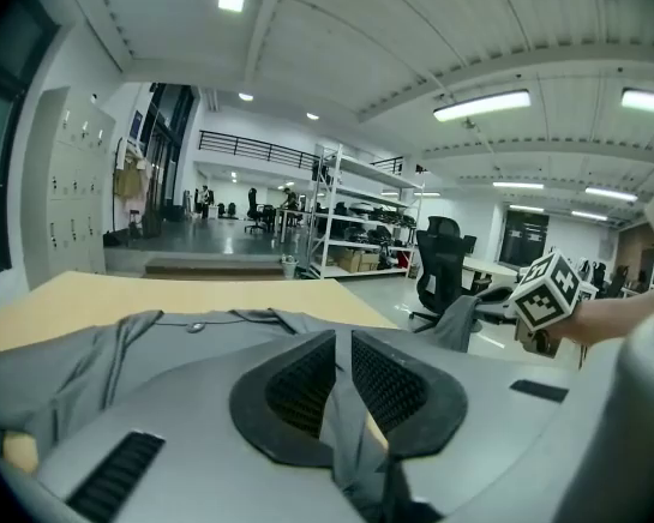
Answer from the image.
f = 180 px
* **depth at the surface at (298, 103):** 215.8 cm
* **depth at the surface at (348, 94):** 202.9 cm
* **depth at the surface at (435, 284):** 137.5 cm
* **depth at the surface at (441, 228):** 122.4 cm
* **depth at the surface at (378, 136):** 291.6 cm
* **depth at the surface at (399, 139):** 306.3 cm
